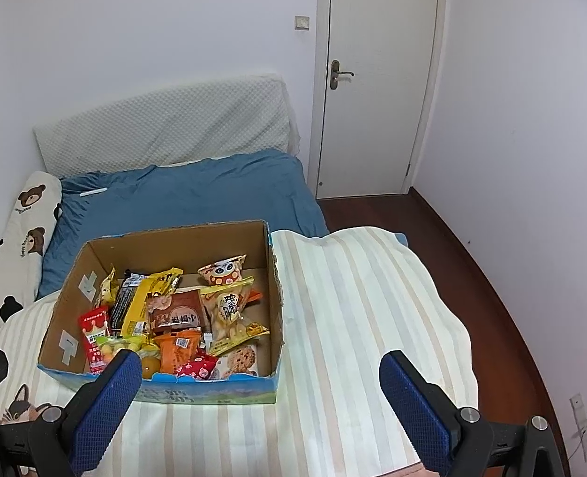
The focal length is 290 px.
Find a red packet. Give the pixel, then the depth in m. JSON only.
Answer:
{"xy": [92, 331], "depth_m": 0.389}

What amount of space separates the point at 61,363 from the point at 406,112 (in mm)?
2387

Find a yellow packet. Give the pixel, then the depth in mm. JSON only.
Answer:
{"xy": [142, 303], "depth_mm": 441}

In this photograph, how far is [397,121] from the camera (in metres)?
2.039

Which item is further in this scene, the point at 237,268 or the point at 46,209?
the point at 46,209

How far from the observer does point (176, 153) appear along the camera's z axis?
5.524 ft

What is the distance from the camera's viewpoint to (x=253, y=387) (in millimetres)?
318

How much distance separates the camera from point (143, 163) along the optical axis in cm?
161.3

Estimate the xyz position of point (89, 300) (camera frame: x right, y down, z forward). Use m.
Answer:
(-0.372, 0.107, 0.433)

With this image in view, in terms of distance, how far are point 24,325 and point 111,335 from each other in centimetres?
33.3

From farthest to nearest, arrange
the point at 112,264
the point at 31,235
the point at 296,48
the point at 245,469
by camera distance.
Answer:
the point at 296,48
the point at 31,235
the point at 112,264
the point at 245,469

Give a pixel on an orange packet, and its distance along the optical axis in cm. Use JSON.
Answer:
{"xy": [175, 350], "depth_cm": 37.9}

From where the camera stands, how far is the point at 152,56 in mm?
1311

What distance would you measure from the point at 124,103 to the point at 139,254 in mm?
1368

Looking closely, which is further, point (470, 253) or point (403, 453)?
point (470, 253)

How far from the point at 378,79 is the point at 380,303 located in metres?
1.841

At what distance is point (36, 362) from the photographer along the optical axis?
384 millimetres

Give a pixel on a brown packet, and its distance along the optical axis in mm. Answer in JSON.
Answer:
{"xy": [177, 312], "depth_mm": 428}

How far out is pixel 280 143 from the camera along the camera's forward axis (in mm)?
1940

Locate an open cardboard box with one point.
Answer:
(273, 306)

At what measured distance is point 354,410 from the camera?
376mm

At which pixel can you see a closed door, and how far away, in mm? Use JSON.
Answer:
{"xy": [379, 73], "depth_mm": 1756}

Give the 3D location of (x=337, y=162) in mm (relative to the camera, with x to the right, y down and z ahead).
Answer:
(356, -596, 2245)
